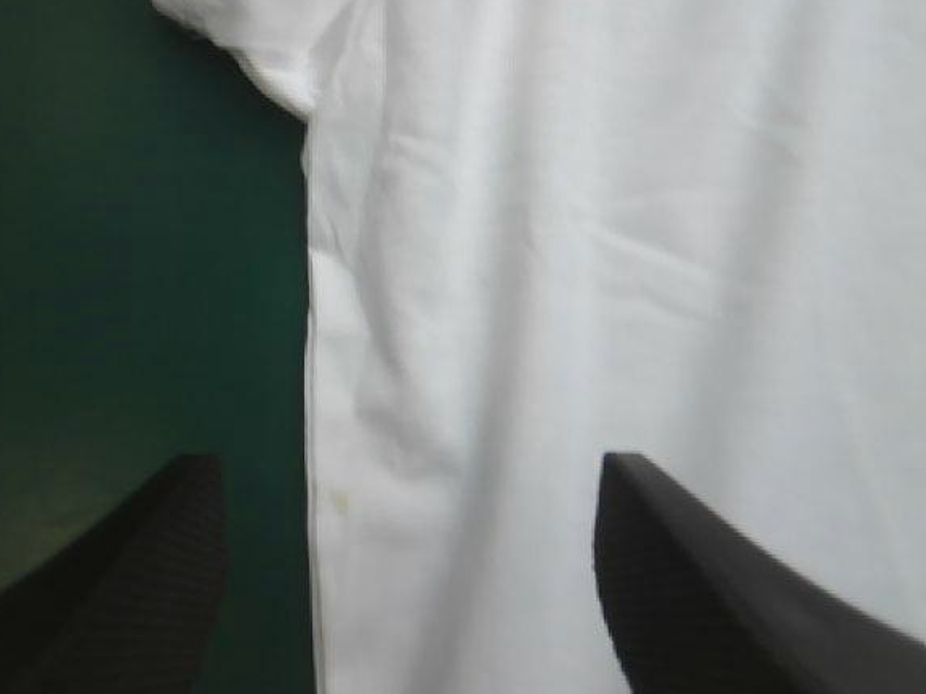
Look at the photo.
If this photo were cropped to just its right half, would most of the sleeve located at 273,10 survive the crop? No
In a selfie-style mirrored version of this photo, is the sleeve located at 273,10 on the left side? No
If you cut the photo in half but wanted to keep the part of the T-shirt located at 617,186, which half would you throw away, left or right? Left
